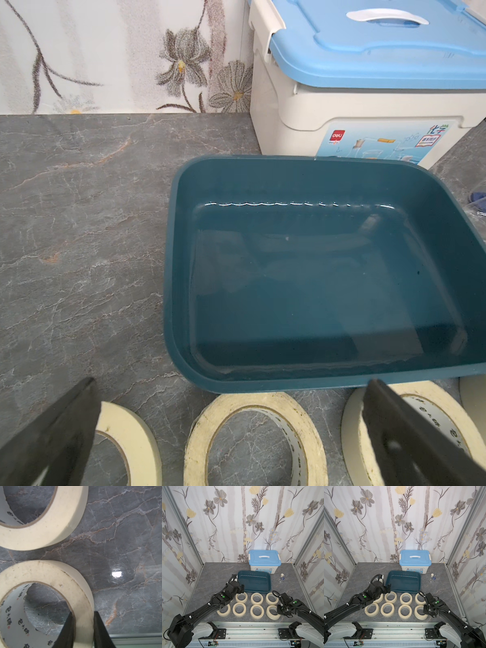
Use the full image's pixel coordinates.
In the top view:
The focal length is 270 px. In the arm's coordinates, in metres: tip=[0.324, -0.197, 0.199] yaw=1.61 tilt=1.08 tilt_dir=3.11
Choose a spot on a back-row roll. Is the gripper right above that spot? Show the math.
Back-row roll: at (203, 429)
Spot straight below the gripper: (204, 421)
Error right in the picture: about -0.001 m
Error up in the picture: about -0.006 m
Picture right, in the arm's axes = (cos(yaw), sin(yaw)) = (cos(1.61), sin(1.61)) = (-0.039, 0.999)
Picture up, in the arm's axes = (-sin(yaw), cos(yaw)) = (-0.999, -0.039)
Move = error right * picture right + error up * picture up = -0.001 * (-0.039, 0.999) + (-0.006) * (-0.999, -0.039) = (0.006, -0.001) m
New position = tip + move = (0.324, -0.197) + (0.006, -0.001) = (0.330, -0.198) m
Distance to move = sqrt(0.006^2 + (-0.001)^2) = 0.006 m
Lined up (within 0.02 m)? 0.006 < 0.02, so yes
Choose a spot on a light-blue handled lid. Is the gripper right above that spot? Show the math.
Light-blue handled lid: at (379, 54)
Spot straight below the gripper: (204, 421)
Error right in the picture: about 0.162 m
Error up in the picture: about 0.297 m
Picture right, in the arm's axes = (cos(yaw), sin(yaw)) = (cos(1.61), sin(1.61)) = (-0.039, 0.999)
Picture up, in the arm's axes = (-sin(yaw), cos(yaw)) = (-0.999, -0.039)
Move = error right * picture right + error up * picture up = 0.162 * (-0.039, 0.999) + 0.297 * (-0.999, -0.039) = (-0.303, 0.150) m
New position = tip + move = (0.324, -0.197) + (-0.303, 0.150) = (0.021, -0.047) m
Distance to move = sqrt((-0.303)^2 + 0.150^2) = 0.338 m
Lined up (within 0.02 m)? 0.338 >= 0.02, so no
